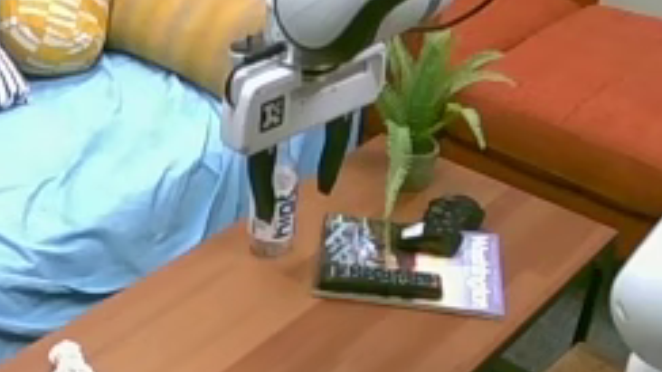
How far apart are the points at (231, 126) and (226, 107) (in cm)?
1.8
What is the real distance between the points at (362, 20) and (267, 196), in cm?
28.6
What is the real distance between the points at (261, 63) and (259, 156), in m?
0.10
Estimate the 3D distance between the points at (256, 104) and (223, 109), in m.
0.03
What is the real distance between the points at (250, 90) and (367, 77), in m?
0.16
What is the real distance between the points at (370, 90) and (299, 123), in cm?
10.1
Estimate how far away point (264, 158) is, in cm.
105.4
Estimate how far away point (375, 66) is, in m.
1.09
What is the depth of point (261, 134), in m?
1.02
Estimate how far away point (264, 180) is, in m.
1.07
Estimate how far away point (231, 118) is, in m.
1.01
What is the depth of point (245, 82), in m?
0.99
